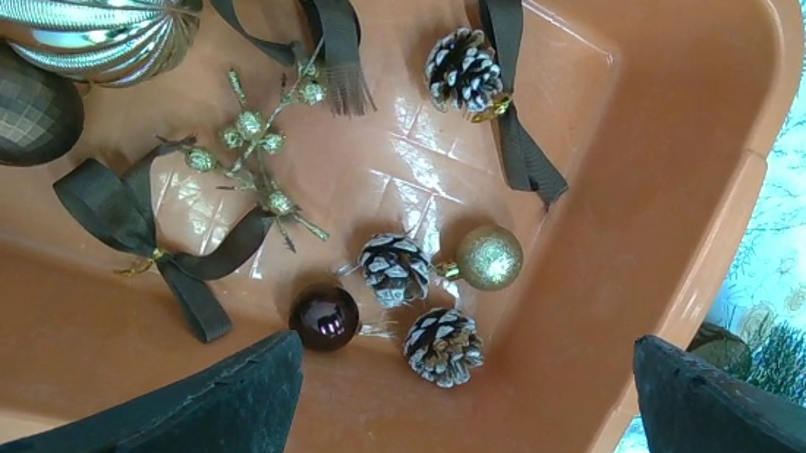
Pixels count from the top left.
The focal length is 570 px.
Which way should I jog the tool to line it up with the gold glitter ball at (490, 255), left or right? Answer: It's right for the gold glitter ball at (490, 255).
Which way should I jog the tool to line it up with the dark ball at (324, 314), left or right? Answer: It's left for the dark ball at (324, 314).
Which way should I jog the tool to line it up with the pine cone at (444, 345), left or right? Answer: It's left for the pine cone at (444, 345).
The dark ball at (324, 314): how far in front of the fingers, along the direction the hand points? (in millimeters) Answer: Looks like 92 mm.
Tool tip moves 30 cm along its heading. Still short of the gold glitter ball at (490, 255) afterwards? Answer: nope
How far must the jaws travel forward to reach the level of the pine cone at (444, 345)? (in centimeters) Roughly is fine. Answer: Still 10 cm.
